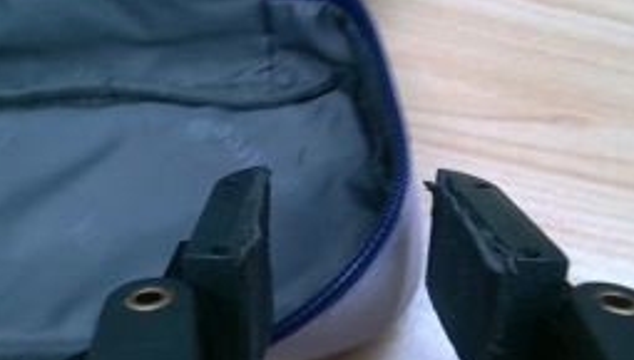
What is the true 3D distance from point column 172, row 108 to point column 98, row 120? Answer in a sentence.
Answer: I'd say 1.0 inches.
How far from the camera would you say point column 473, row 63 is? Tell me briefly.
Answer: 7.7 inches from the camera.
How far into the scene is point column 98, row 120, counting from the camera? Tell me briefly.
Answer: Depth: 7.1 inches.
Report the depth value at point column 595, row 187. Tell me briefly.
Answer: Roughly 6.5 inches.
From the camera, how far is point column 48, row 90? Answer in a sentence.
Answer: That's 7.3 inches.
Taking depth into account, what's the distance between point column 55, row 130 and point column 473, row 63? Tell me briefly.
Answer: 5.8 inches
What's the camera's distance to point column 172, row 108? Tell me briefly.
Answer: Somewhere near 7.3 inches.
